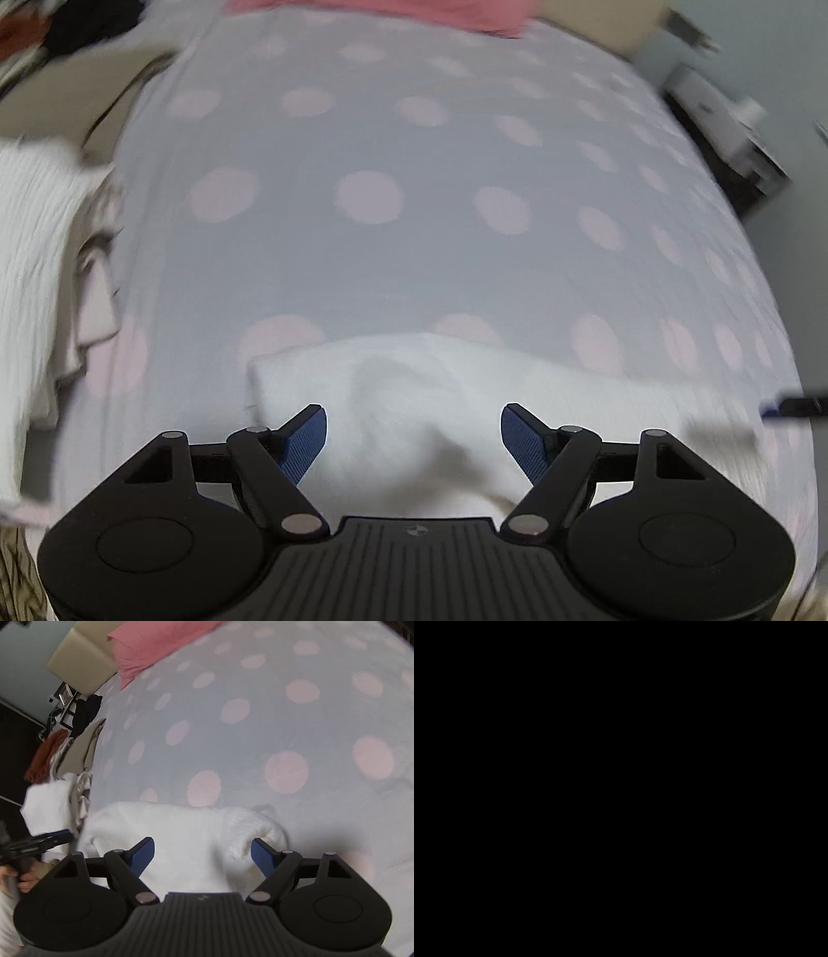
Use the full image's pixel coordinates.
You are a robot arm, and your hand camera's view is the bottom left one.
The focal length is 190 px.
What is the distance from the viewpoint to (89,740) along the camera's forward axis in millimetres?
741

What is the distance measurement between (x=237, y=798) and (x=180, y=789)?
12.7cm

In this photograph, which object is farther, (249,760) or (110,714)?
(110,714)

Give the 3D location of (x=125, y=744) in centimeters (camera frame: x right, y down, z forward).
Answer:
(-26.9, -14.9, 58.8)

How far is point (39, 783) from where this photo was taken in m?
0.688

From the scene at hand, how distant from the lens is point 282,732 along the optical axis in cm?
31.7

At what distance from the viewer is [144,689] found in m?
0.693

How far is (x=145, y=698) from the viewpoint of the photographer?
2.123 ft

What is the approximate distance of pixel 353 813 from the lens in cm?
21.3

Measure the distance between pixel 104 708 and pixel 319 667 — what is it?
39.99 inches

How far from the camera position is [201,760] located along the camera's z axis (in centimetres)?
38.5

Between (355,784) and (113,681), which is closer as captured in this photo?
(355,784)

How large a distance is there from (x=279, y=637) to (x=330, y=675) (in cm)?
25.1

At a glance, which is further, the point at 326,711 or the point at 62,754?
the point at 62,754

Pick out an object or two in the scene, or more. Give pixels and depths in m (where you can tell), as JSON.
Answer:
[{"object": "dotted bedspread", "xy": [259, 729], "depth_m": 0.344}, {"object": "pink pillow", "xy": [154, 643], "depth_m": 0.733}, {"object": "white garment", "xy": [180, 835]}]

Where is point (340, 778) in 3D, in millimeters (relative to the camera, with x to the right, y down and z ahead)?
(200, -18, 239)

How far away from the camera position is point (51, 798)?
49.7cm

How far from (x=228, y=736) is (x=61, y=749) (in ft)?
3.053
